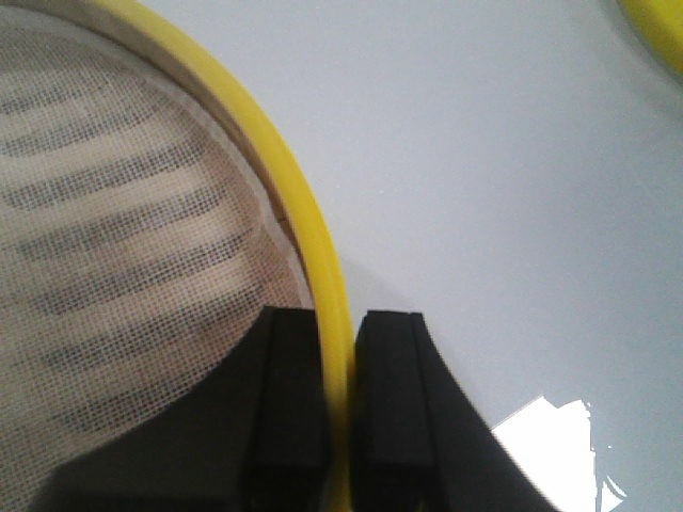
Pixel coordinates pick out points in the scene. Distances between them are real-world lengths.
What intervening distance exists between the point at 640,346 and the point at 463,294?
0.078 m

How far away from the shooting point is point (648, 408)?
219 mm

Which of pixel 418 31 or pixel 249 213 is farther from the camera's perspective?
pixel 418 31

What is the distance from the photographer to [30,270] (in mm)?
147

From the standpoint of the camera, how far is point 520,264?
23.3 centimetres

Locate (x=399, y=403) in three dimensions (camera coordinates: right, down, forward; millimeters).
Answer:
(9, 27, 84)

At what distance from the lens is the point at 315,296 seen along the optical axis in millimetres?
108

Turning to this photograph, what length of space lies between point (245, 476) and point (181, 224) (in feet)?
0.325

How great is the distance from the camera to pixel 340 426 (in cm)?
9.6

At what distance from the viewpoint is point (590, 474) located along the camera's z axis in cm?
21.2

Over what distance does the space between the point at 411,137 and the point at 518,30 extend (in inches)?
3.18

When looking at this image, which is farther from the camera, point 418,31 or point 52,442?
point 418,31

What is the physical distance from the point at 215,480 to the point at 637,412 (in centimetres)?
21.3

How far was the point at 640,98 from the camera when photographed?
25.7cm

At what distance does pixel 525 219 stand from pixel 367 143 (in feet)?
0.263

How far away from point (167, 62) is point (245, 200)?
0.137 feet

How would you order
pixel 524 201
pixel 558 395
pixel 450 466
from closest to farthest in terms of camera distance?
1. pixel 450 466
2. pixel 558 395
3. pixel 524 201

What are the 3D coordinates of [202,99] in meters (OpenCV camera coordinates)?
(-0.037, -0.035, 0.140)

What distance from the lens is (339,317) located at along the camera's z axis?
10.5 cm

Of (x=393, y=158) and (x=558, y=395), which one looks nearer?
(x=558, y=395)

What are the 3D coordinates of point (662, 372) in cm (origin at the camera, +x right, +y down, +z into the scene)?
(13.5, 5.9, 22.3)

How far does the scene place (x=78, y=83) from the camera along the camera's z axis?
153mm

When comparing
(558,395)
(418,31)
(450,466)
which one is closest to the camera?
(450,466)
